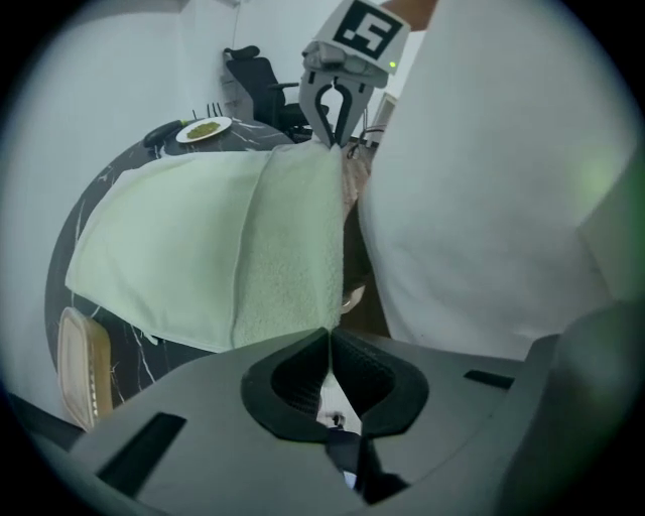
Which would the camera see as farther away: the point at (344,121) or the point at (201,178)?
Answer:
point at (201,178)
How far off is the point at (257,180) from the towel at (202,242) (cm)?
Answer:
11.2
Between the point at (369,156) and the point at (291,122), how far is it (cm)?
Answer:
106.5
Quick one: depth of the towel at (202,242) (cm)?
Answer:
15.2
